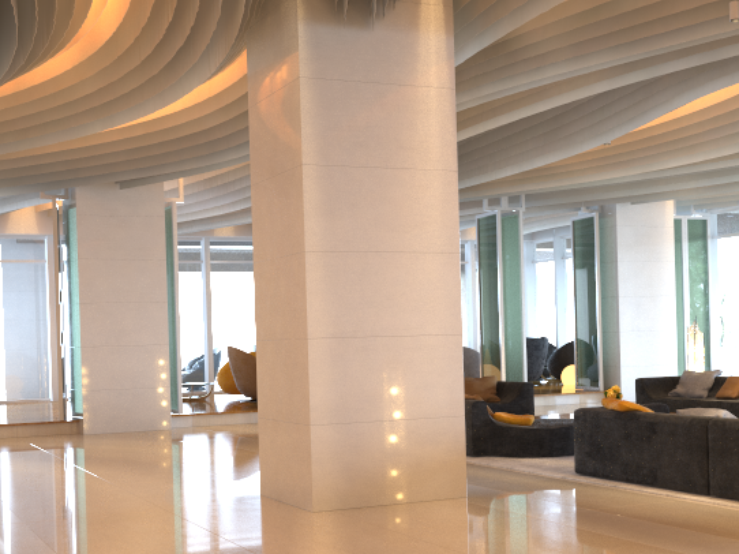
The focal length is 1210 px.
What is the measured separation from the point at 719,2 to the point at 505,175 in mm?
8235

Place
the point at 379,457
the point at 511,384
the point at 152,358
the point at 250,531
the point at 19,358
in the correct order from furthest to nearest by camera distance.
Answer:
the point at 19,358
the point at 152,358
the point at 511,384
the point at 379,457
the point at 250,531

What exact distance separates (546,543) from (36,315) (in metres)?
19.5

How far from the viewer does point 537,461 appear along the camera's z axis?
11.4 m

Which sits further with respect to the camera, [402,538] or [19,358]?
[19,358]

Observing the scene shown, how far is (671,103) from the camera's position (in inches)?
486

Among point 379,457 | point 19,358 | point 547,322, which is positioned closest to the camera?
point 379,457

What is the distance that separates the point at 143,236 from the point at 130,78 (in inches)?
252

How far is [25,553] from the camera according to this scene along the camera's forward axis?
743 centimetres

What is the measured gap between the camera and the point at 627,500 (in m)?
8.66

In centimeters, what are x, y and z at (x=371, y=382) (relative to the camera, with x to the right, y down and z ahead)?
(2, 78, 892)

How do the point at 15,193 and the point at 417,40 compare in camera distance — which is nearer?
the point at 417,40

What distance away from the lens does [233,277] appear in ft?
86.9

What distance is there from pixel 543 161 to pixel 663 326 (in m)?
6.55

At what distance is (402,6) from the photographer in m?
9.20

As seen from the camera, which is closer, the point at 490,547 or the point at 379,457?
the point at 490,547

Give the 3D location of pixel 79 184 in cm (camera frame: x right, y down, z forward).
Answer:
(-403, -127, 1748)

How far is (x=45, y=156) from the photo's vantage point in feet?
55.6

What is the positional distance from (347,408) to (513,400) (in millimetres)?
7772

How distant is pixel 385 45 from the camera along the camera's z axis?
912 cm

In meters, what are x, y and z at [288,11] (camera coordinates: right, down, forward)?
(-0.58, -1.93, 9.06)

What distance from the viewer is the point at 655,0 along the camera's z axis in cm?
925

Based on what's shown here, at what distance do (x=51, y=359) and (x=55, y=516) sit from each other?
16205 millimetres
